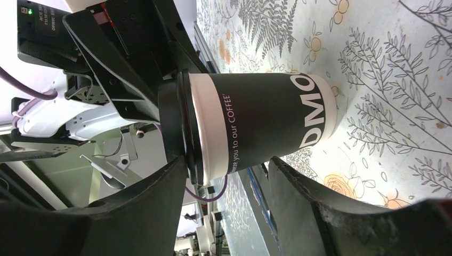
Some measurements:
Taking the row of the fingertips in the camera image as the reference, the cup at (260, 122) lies above it.
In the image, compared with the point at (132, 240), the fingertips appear higher.
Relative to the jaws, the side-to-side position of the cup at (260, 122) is 2.2 cm to the right.
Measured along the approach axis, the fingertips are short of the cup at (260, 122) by 1.7 cm.
